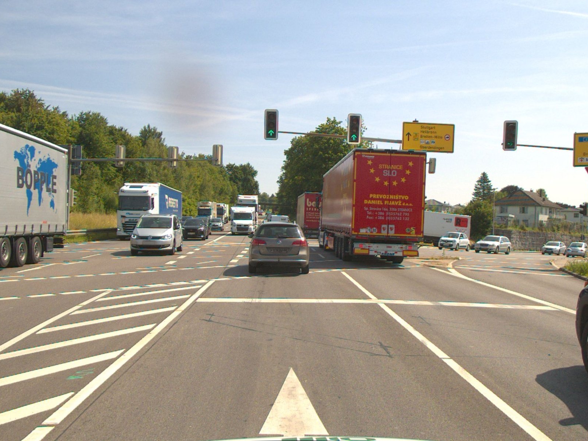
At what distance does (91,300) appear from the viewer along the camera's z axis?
11234 mm

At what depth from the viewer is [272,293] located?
12.5m

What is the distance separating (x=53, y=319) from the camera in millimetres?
9157

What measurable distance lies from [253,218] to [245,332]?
4839cm

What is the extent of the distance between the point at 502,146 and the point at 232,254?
13812mm

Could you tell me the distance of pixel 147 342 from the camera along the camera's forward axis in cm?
742

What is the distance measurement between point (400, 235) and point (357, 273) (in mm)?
3665

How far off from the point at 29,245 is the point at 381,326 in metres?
14.5

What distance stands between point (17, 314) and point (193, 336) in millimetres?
3635

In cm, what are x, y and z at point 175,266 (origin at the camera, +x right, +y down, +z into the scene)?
(-391, 144, 1958)

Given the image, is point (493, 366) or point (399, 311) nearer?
point (493, 366)

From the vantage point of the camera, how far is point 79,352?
6.94 m

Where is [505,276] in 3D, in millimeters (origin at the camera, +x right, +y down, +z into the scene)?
(6777, 1715, 18984)

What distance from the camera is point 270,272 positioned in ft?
58.0

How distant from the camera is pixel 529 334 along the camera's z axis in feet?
27.6

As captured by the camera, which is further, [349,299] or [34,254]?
[34,254]

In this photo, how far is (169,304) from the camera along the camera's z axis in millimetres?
10786

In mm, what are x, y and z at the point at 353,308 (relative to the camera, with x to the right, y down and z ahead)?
(1055, 1489, 10552)

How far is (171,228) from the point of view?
25.7 metres

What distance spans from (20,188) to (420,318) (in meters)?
13.9

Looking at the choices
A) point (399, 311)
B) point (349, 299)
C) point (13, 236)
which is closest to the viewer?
point (399, 311)

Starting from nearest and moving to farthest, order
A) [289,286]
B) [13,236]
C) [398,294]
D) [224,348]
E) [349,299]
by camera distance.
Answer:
[224,348] < [349,299] < [398,294] < [289,286] < [13,236]

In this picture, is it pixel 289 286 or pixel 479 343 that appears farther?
pixel 289 286
